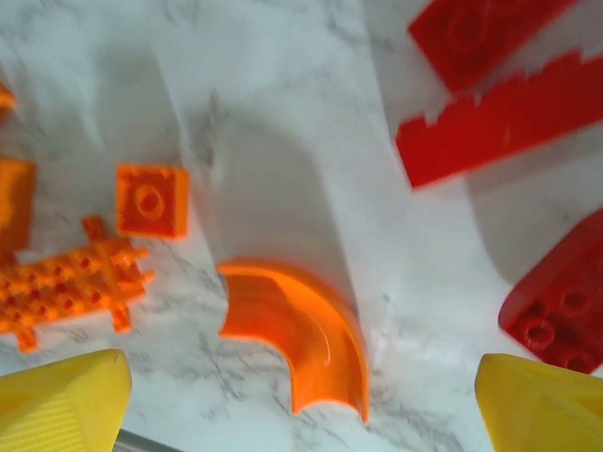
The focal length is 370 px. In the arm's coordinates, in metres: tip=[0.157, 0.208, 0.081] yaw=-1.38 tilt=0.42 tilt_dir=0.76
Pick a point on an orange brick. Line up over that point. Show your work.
Orange brick: at (152, 192)
Spot straight below the gripper: (338, 306)
Offset right in the picture ≈ -0.084 m
Offset up in the picture ≈ 0.047 m
Picture right, in the arm's axes = (cos(yaw), sin(yaw)) = (cos(-1.38), sin(-1.38)) = (0.190, -0.982)
Picture up, in the arm's axes = (-sin(yaw), cos(yaw)) = (0.982, 0.190)
Move = offset right × picture right + offset up × picture up = -0.084 × (0.190, -0.982) + 0.047 × (0.982, 0.190) = (0.030, 0.091) m
New position = tip + move = (0.157, 0.208) + (0.030, 0.091) = (0.187, 0.299) m
Distance to move = √(0.030² + 0.091²) = 0.096 m
Lined up before the move (within 0.02 m)? 0.096 ≥ 0.02, so no
